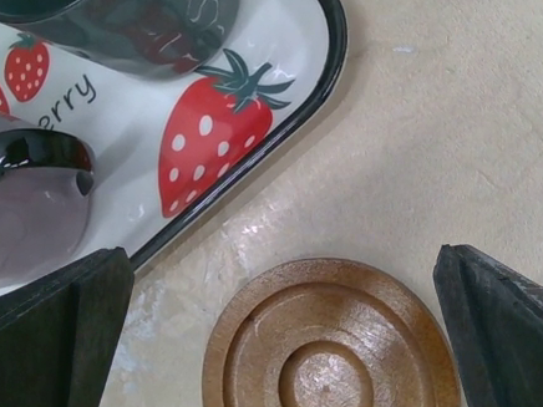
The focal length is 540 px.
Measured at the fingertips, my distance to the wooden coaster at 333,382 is 0.100 m.
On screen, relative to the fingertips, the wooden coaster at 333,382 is lower.
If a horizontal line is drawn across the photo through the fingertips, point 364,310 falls below it.
